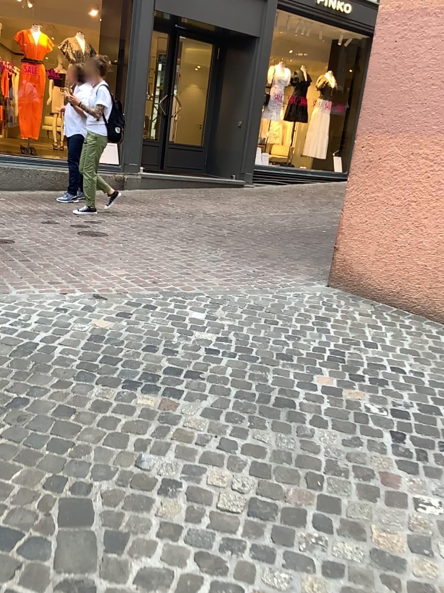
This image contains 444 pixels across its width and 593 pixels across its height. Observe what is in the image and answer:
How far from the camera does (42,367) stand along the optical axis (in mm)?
2917

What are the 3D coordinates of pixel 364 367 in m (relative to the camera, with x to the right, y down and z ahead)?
(0.73, 0.37, 3.34)

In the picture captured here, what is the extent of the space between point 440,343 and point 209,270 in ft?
5.73

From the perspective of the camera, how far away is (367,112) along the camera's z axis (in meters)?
4.43

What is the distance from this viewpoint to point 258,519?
2108mm

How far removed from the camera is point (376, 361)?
11.3 feet

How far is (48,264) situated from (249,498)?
2.86 meters

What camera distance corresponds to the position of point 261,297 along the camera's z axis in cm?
429

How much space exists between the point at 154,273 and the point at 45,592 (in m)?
3.04

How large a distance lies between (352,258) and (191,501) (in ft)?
9.19

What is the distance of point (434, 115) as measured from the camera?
4112 mm

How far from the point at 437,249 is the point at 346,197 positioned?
0.75 meters

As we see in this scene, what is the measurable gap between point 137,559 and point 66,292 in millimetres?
2388

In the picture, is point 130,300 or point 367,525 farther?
point 130,300

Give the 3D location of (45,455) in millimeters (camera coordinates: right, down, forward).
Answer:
(-637, 575, 2293)

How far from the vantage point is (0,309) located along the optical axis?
350 centimetres

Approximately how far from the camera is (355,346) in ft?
11.9

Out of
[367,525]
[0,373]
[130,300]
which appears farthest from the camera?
[130,300]

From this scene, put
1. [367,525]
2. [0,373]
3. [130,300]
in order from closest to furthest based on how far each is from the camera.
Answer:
[367,525], [0,373], [130,300]

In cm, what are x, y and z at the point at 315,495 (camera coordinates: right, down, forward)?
(33, 70, 226)

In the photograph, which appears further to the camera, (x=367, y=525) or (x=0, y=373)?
(x=0, y=373)

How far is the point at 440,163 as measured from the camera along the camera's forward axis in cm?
411
